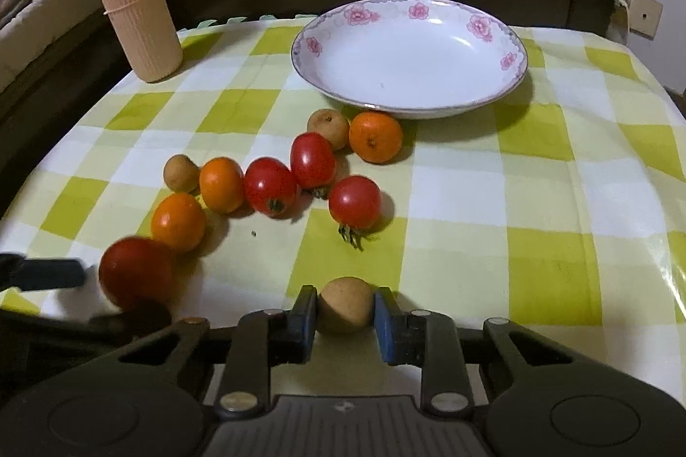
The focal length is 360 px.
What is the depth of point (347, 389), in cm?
15.0
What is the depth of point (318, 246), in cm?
19.7
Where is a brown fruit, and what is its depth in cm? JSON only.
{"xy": [345, 304], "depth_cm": 13.8}
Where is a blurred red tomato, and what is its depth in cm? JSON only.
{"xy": [136, 273], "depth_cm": 15.3}
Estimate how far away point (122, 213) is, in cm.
22.3
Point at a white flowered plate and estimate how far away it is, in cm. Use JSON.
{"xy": [410, 59], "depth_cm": 28.5}
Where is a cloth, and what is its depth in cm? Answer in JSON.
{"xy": [581, 191], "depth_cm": 19.4}
